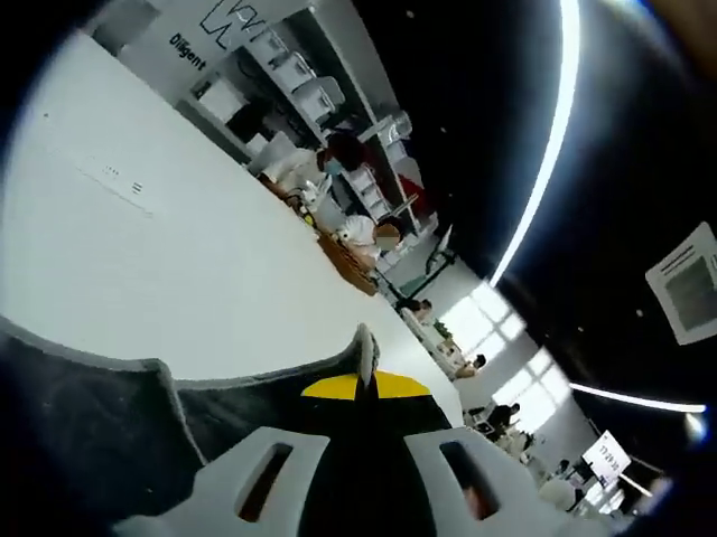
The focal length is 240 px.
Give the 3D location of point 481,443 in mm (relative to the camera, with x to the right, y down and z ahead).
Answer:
(35, 52, 49)

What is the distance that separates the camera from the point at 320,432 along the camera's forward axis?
66mm

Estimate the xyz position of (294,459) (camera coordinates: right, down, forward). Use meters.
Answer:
(-0.020, 0.055, 0.050)

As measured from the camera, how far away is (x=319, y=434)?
0.212 ft

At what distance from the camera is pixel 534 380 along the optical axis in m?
3.50

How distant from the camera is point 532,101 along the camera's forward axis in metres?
1.41

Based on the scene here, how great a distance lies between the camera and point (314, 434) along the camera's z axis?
2.52 inches

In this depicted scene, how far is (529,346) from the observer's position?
382.4cm

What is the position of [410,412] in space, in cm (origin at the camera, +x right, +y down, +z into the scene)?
(1.8, 5.3, 7.4)

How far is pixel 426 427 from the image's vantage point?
65mm

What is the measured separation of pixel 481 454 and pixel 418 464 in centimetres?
1.8

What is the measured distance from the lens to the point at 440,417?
0.225ft

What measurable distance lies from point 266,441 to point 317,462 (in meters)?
0.02

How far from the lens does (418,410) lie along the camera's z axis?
7.5 centimetres
